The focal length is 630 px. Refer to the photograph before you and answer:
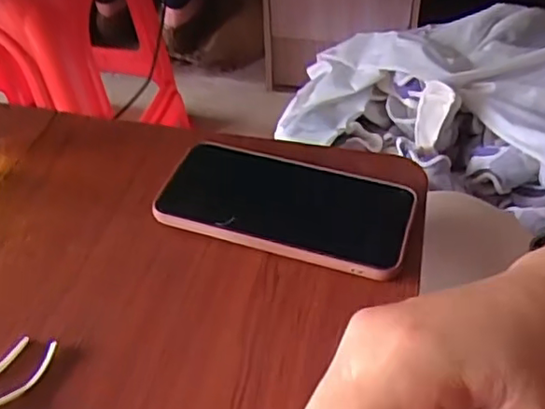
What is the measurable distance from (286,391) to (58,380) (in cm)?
12.0

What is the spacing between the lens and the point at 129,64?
4.404 feet

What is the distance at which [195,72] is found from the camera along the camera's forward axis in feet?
4.927

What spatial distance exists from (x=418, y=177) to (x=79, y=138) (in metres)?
0.252

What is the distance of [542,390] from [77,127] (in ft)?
1.302

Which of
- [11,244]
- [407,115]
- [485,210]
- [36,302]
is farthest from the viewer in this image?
[407,115]

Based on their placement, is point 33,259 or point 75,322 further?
point 33,259

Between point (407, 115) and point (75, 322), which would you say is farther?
point (407, 115)

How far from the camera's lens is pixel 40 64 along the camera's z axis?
961mm

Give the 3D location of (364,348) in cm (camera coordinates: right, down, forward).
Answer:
(2.8, 4.4, 19.1)

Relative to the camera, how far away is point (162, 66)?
4.277ft

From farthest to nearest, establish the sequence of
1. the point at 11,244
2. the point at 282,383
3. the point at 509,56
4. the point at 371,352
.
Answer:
the point at 509,56, the point at 11,244, the point at 282,383, the point at 371,352

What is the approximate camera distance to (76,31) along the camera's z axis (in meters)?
0.985

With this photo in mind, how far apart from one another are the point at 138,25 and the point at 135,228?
1.017 meters

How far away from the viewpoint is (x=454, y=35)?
2.831 ft

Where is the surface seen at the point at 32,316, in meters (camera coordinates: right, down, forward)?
(-0.138, 0.064, 0.363)

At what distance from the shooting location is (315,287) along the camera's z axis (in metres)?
0.369

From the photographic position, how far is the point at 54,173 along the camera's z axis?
454mm

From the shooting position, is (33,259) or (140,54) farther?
(140,54)

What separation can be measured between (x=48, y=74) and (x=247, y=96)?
53.0 centimetres

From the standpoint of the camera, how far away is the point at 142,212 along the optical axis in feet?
1.358

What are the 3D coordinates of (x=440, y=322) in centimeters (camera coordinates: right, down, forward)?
(5.1, 3.6, 18.8)

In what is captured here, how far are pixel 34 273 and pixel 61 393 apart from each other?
3.67 inches
